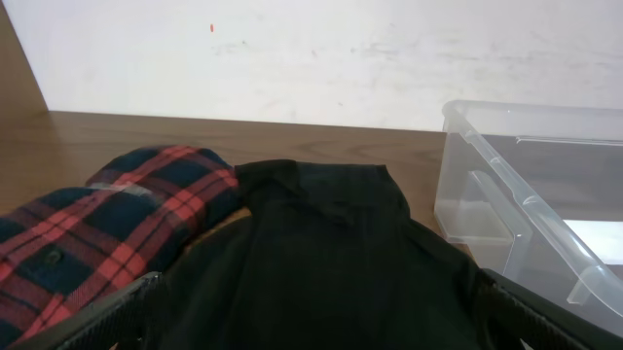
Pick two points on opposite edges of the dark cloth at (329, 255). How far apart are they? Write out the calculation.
Actual size: about 24.3 cm
Edge pixels: (188, 255), (464, 255)
Apparent size = 464 - 188 = 276 px
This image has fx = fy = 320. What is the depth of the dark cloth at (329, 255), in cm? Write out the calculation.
Distance = focal length * actual size / apparent size = 320 * 24.3 / 276 = 28.2 cm
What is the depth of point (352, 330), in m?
0.220
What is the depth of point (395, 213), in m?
0.327
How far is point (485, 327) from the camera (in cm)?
8.2
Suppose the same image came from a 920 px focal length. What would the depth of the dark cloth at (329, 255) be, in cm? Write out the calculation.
Distance = focal length * actual size / apparent size = 920 * 24.3 / 276 = 81.0 cm
